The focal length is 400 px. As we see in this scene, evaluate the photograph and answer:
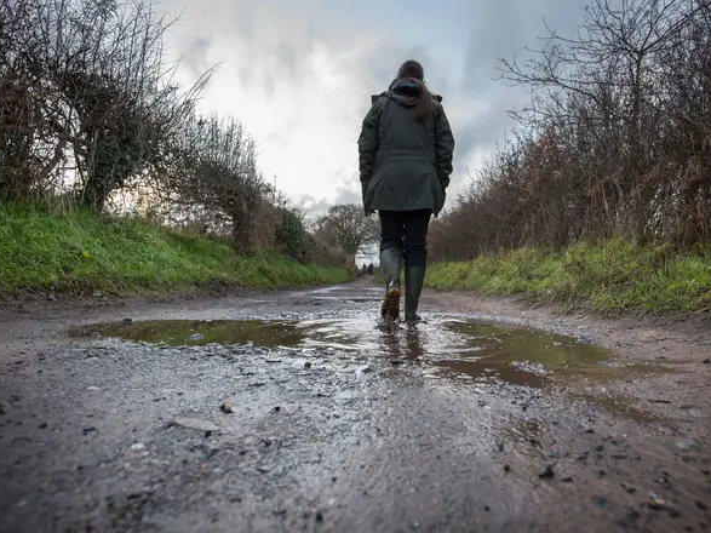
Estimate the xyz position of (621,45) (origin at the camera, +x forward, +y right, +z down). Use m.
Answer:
(5.39, 3.62, -3.00)

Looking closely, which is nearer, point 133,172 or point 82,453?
point 82,453

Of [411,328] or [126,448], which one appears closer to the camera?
[126,448]

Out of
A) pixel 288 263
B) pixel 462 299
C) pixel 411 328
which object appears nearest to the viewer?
pixel 411 328

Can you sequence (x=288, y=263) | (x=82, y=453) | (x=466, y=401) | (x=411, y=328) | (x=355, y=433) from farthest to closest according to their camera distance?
(x=288, y=263)
(x=411, y=328)
(x=466, y=401)
(x=355, y=433)
(x=82, y=453)

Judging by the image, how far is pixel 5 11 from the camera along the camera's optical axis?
570 centimetres

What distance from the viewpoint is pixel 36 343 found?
2307 mm

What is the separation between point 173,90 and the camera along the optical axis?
8.38m

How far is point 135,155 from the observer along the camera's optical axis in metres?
7.91

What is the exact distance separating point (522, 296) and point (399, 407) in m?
5.01

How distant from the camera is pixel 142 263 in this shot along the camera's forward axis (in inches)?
249

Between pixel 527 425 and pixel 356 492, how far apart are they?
0.62 meters

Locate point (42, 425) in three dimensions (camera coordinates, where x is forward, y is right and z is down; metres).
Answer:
(1.08, -0.81, 0.41)

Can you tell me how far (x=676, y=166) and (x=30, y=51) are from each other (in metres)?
8.63

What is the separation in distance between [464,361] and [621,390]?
0.70 meters

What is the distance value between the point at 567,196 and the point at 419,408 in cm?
724

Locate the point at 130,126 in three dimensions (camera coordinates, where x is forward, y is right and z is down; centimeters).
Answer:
(777, -424, -264)

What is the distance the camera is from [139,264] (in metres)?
6.18

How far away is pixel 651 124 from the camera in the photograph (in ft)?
15.3

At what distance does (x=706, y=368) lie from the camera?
1.87m

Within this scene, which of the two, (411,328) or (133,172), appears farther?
(133,172)

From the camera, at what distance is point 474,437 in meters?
1.11

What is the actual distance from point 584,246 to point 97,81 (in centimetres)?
835
